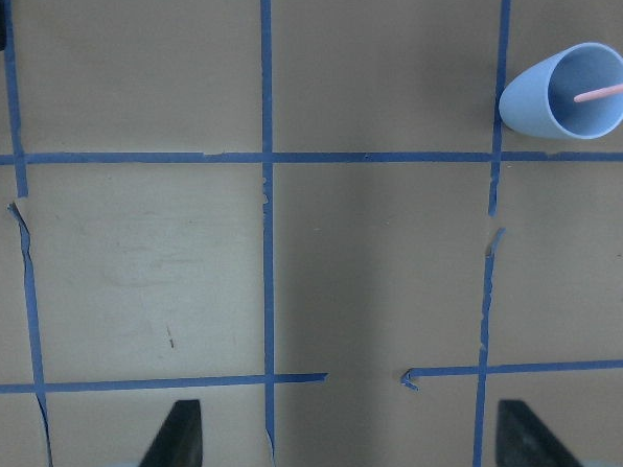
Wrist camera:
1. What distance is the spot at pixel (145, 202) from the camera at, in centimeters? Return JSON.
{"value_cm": 48.4}
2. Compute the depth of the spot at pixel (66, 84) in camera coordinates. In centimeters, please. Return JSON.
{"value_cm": 46.0}
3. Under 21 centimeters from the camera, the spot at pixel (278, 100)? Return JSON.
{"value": false}
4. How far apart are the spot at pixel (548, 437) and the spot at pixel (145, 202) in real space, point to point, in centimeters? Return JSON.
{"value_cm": 43.5}
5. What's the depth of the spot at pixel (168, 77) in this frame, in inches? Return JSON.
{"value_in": 18.4}
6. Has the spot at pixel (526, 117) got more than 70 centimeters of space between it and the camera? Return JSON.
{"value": false}
